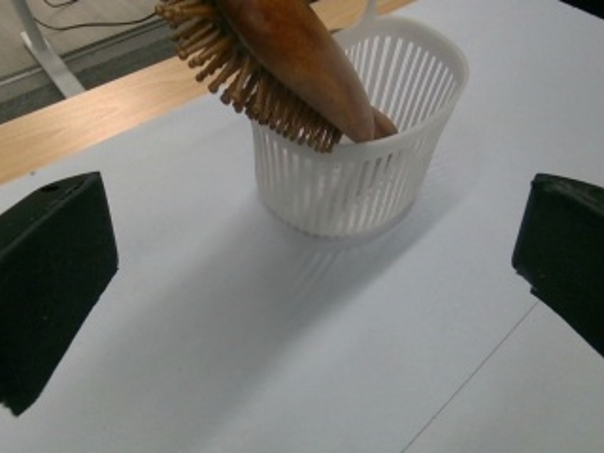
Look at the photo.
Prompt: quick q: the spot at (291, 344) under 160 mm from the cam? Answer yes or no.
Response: No

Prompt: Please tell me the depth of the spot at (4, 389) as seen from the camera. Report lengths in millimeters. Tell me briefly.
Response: Its depth is about 58 mm.

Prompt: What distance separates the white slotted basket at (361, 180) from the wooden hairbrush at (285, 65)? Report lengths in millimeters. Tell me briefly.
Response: I'd say 111 mm.

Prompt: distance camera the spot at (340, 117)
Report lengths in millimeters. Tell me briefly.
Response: Approximately 167 mm.

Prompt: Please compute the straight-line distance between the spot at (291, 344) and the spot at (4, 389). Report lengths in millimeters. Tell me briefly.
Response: Roughly 186 mm.

